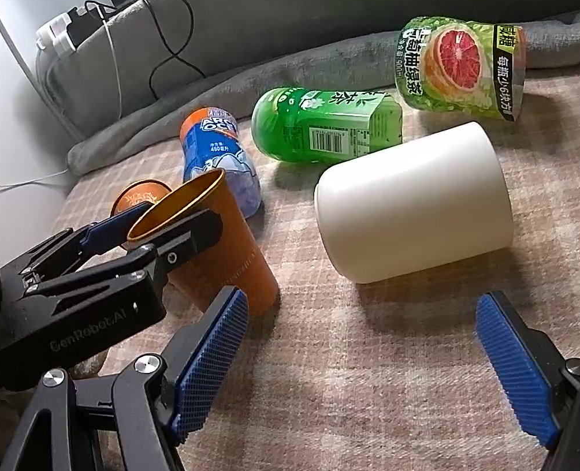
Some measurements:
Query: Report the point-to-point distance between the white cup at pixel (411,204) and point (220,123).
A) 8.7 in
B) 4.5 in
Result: A)
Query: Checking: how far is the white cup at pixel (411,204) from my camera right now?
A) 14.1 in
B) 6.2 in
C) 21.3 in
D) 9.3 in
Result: B)
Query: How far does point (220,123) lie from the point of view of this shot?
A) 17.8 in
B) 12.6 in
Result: B)
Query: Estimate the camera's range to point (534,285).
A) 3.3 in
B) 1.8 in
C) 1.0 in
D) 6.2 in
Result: D)
